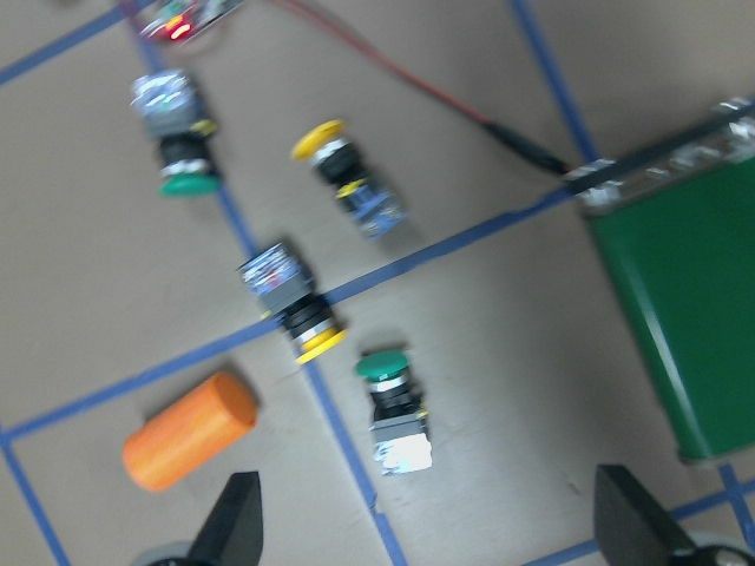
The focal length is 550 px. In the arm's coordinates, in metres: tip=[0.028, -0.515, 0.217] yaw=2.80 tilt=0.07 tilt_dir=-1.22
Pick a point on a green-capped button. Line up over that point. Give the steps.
Green-capped button: at (381, 366)
Spot straight below the gripper: (416, 347)
Error right in the picture ≈ -0.023 m
Error up in the picture ≈ -0.007 m
Picture right, in the arm's axes = (cos(yaw), sin(yaw)) = (cos(2.80), sin(2.80)) = (-0.942, 0.335)
Picture up, in the arm's axes = (-sin(yaw), cos(yaw)) = (-0.335, -0.942)
Move = error right × picture right + error up × picture up = -0.023 × (-0.942, 0.335) + (-0.007) × (-0.335, -0.942) = (0.024, -0.001) m
Goal = tip + move = (0.028, -0.515) + (0.024, -0.001) = (0.052, -0.516) m
Length of the move = √(0.024² + (-0.001)²) = 0.024 m
Lined up to begin with (within 0.02 m)? 0.024 ≥ 0.02, so no
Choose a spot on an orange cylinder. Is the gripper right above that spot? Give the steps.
Orange cylinder: at (216, 413)
Spot straight below the gripper: (416, 347)
Error right in the picture ≈ -0.129 m
Error up in the picture ≈ -0.033 m
Picture right, in the arm's axes = (cos(yaw), sin(yaw)) = (cos(2.80), sin(2.80)) = (-0.942, 0.335)
Picture up, in the arm's axes = (-sin(yaw), cos(yaw)) = (-0.335, -0.942)
Move = error right × picture right + error up × picture up = -0.129 × (-0.942, 0.335) + (-0.033) × (-0.335, -0.942) = (0.133, -0.012) m
Goal = tip + move = (0.028, -0.515) + (0.133, -0.012) = (0.161, -0.527) m
Length of the move = √(0.133² + (-0.012)²) = 0.134 m
Lined up (within 0.02 m)? 0.134 ≥ 0.02, so no
